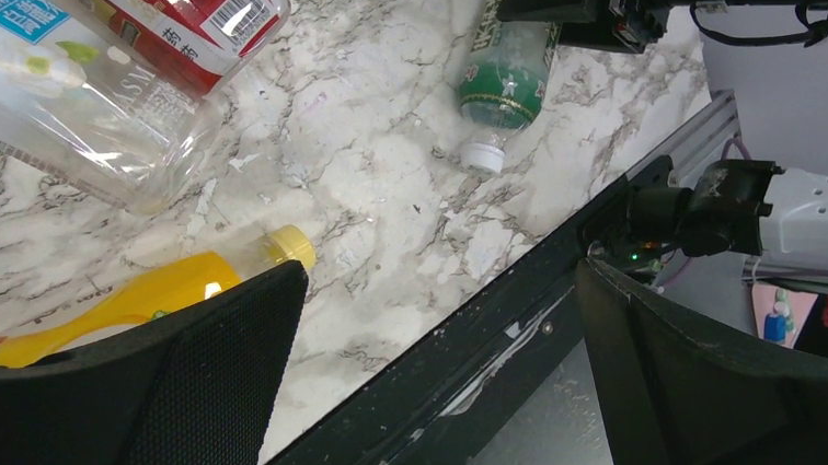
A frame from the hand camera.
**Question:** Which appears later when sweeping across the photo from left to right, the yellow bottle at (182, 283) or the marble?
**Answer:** The marble.

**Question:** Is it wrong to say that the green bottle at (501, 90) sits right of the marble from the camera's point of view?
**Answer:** No.

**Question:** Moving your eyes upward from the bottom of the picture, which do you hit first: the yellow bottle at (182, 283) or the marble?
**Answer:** The yellow bottle.

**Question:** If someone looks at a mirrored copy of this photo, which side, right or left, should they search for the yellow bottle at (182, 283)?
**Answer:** Right.

